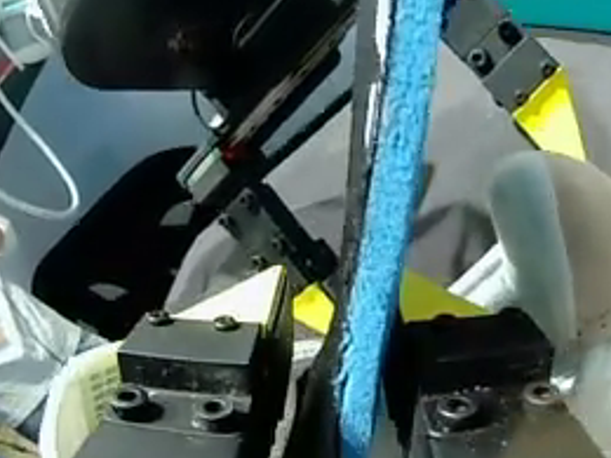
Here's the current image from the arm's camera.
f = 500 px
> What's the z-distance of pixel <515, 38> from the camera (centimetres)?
Pixel <515, 38> sits about 12.8 cm away.
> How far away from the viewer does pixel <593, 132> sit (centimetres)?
Around 26.9 cm.
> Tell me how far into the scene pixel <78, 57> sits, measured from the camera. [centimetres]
It's 11.9 cm away.
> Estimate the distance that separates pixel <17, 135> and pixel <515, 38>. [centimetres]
Roughly 307.2 cm in a straight line.
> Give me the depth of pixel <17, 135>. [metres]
Depth: 2.597 m.
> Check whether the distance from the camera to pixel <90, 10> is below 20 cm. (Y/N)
Y.
